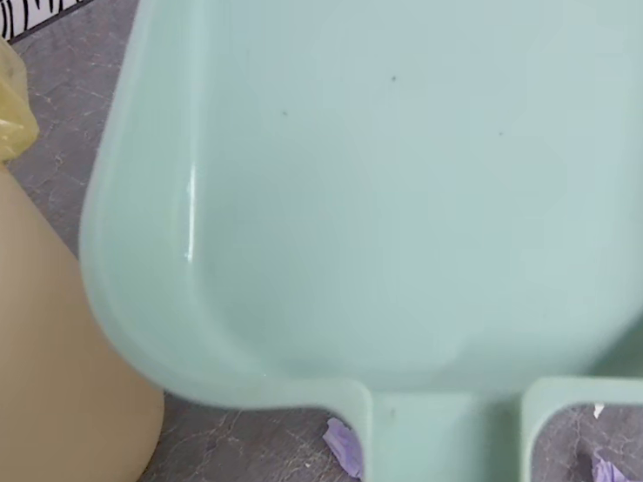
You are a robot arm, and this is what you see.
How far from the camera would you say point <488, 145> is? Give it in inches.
5.3

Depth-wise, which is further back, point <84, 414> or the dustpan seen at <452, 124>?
point <84, 414>

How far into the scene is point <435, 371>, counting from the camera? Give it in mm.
125

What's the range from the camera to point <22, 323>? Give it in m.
0.216

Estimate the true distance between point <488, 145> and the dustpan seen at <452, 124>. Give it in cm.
1.0

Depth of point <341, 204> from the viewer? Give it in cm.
13.8

